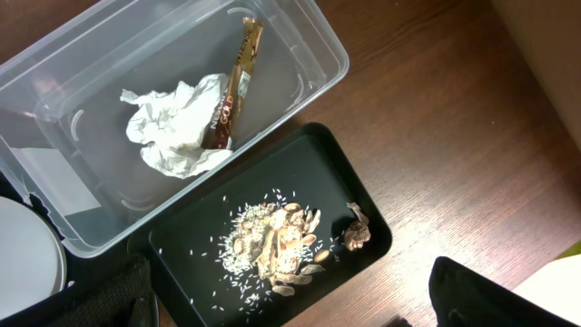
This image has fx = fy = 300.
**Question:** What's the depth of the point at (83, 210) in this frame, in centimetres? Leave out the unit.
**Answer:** 30.0

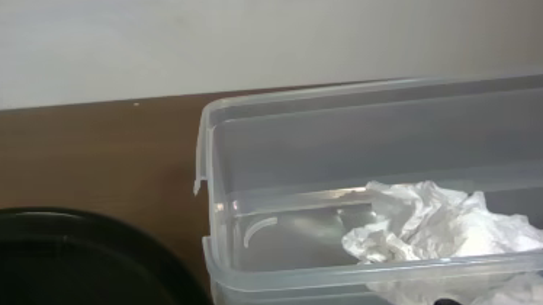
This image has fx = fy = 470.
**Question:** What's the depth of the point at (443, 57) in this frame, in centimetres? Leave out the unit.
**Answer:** 63.1

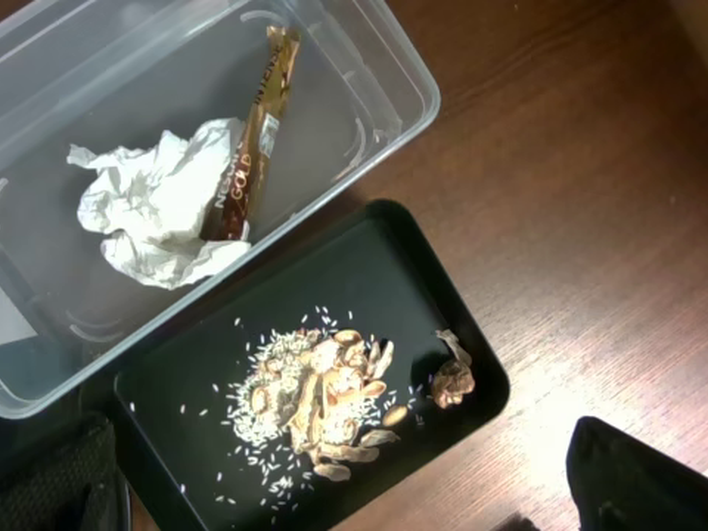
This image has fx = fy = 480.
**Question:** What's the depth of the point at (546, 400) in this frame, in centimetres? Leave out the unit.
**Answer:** 41.4

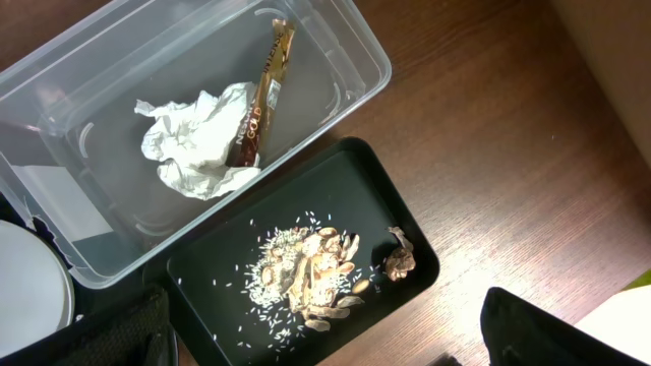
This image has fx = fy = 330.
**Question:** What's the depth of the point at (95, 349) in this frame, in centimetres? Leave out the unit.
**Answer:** 6.6

